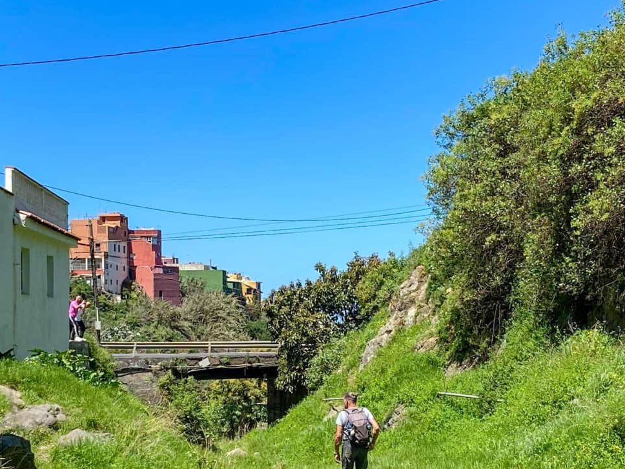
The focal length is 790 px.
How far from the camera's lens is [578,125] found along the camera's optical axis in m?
14.1

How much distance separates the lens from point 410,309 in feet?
81.4

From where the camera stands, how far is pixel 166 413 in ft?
67.6

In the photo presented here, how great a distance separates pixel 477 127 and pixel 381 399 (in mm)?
7334

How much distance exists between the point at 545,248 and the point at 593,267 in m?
1.36

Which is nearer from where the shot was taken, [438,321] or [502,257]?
[502,257]

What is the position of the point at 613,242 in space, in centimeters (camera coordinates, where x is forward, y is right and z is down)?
(1330, 518, 16)

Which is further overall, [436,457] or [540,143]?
[540,143]

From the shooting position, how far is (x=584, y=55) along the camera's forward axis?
15360 mm

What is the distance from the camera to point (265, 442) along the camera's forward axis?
64.8 feet

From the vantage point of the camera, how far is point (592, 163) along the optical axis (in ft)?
45.0

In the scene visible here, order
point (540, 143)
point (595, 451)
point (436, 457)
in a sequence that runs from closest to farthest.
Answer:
point (595, 451), point (436, 457), point (540, 143)

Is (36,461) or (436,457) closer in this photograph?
(36,461)

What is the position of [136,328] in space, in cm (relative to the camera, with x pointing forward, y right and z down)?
(5600, -1230, 680)

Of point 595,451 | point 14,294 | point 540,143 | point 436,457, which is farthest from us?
point 14,294

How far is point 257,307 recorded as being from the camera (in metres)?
64.1

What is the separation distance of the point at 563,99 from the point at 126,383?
18.2 metres

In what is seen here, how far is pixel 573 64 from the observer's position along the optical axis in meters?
14.7

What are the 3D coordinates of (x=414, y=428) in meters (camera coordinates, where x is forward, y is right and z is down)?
(15.30, 2.06, 3.89)

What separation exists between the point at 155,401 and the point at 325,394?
20.3ft

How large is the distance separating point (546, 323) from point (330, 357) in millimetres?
14999

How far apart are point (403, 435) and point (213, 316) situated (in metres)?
44.7

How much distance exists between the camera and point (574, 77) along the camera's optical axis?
14.5 meters
